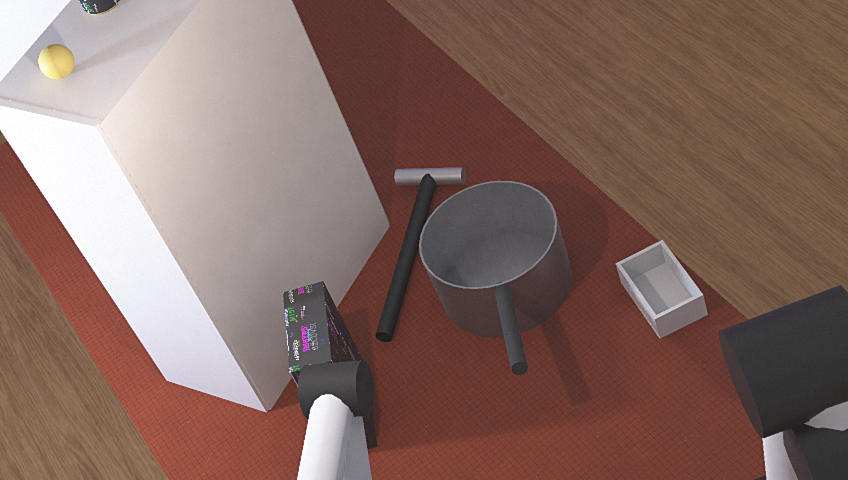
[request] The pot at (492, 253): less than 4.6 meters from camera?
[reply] yes
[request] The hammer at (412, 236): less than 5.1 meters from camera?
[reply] yes
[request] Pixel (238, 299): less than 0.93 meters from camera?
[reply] no
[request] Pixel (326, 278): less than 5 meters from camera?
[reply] yes
